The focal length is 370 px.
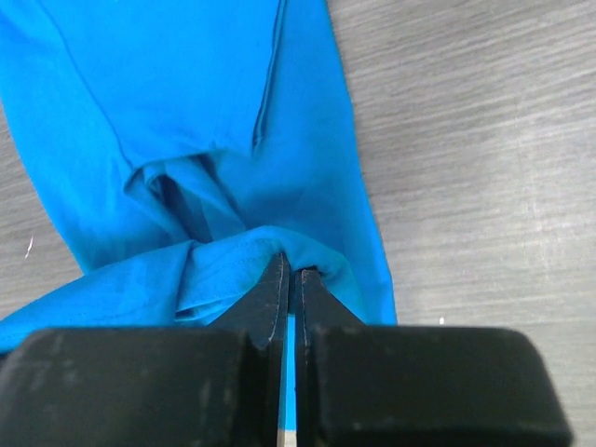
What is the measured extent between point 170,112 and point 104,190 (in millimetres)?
69

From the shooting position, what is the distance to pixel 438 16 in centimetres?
16.3

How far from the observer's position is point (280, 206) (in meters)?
0.202

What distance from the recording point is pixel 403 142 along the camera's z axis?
184 mm

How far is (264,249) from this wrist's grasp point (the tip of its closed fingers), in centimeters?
1.4

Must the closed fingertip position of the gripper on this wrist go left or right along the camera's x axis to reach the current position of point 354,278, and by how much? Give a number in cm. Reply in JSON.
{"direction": "right", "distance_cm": 3.1}

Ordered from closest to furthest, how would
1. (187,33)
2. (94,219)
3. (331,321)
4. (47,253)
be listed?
(331,321) < (187,33) < (94,219) < (47,253)

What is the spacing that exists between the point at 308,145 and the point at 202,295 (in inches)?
3.57

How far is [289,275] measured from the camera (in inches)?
4.71

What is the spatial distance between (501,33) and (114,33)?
19.0 centimetres

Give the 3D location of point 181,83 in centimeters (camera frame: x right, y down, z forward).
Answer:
(-6.2, -7.3, 19.0)

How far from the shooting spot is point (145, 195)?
0.211 meters

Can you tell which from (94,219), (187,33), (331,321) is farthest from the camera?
(94,219)

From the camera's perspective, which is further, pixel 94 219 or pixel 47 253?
pixel 47 253

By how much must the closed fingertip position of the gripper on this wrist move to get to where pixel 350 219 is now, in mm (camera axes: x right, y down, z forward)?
(30, -20, 47)

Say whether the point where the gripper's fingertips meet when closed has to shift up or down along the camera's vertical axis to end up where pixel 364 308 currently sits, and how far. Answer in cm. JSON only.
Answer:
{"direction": "down", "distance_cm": 2.9}

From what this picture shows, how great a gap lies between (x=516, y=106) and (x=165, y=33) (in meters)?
0.175

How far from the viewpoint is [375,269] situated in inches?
8.00

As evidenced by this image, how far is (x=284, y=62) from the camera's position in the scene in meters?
0.178

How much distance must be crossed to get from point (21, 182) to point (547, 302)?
1.152 feet

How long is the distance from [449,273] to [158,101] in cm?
18.2

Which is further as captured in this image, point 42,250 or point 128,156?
point 42,250

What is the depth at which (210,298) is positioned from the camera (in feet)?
0.523

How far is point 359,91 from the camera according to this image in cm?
18.2

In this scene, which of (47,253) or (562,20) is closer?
(562,20)

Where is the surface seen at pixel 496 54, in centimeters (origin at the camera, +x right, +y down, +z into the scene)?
(8.8, -7.5, 16.1)

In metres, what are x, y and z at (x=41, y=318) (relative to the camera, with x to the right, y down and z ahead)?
(-0.130, 0.048, 0.182)
